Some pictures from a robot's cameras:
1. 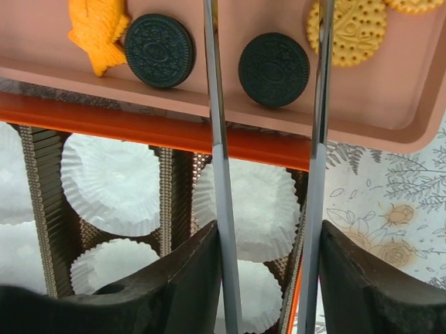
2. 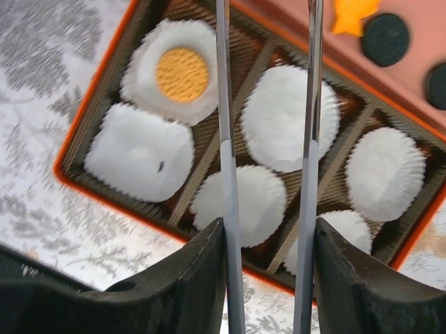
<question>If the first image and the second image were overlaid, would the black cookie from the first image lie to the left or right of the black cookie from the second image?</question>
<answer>Left.</answer>
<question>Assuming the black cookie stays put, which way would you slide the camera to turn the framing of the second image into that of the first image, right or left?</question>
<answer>Right.</answer>
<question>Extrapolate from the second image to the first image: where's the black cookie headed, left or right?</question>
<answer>Left.</answer>
